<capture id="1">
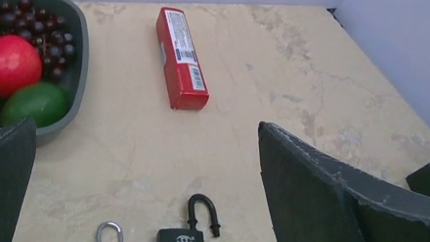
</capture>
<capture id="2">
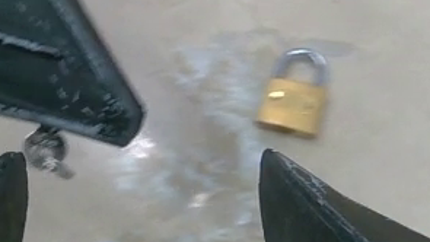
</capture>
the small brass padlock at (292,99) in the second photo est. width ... 1.4 inches
